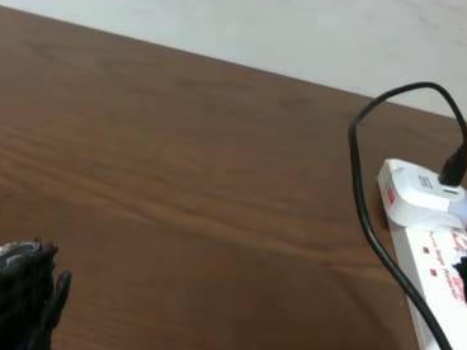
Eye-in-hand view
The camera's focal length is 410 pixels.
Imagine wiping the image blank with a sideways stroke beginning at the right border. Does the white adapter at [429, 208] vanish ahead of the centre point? Yes.
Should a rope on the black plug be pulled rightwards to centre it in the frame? No.
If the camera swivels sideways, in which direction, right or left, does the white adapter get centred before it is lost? Right.
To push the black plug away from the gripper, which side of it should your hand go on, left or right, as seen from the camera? Left.
